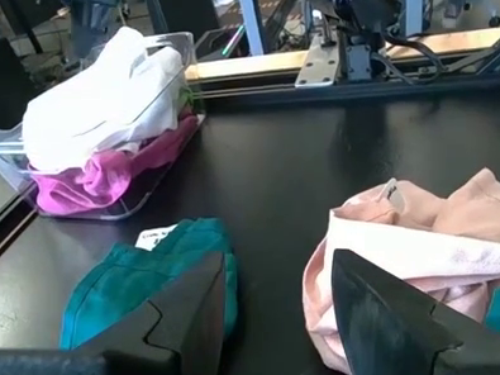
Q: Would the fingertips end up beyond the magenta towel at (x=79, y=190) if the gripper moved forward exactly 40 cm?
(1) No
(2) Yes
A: 2
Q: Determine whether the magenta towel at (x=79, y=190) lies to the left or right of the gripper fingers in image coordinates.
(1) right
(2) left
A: 2
